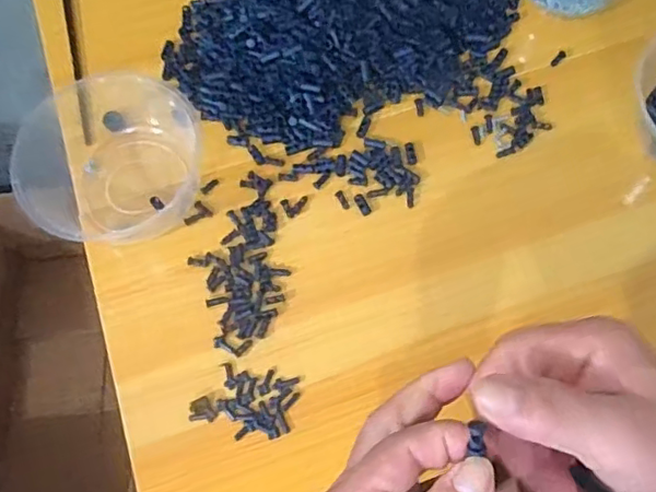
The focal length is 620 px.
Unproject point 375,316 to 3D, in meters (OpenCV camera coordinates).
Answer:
(0.040, 0.057, 0.480)

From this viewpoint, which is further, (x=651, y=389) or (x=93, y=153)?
(x=93, y=153)

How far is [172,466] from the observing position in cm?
45.1

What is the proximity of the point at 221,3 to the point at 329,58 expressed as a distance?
0.13 m

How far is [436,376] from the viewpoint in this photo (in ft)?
0.89

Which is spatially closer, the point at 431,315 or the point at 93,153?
the point at 431,315

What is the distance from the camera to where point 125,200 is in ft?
1.77

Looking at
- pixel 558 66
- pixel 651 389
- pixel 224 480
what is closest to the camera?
pixel 651 389

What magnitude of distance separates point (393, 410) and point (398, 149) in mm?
300

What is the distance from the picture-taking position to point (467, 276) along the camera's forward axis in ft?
1.56

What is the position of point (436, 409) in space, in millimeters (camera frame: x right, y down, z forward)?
(50, 74, 269)

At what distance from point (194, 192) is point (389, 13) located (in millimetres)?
227

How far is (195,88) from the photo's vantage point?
571mm

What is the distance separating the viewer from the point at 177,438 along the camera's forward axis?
0.46 metres

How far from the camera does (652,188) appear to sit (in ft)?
1.62

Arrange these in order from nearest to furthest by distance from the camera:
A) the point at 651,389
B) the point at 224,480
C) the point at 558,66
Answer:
the point at 651,389, the point at 224,480, the point at 558,66

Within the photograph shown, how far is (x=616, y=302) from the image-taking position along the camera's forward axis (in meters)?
0.46

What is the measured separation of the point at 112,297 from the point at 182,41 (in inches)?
9.75

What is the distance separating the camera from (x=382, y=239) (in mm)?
501

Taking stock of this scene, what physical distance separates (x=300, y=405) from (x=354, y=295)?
0.311ft

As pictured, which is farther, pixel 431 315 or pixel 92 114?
pixel 92 114

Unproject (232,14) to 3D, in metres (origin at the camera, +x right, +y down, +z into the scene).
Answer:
(-0.081, -0.203, 0.578)

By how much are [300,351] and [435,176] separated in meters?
0.18
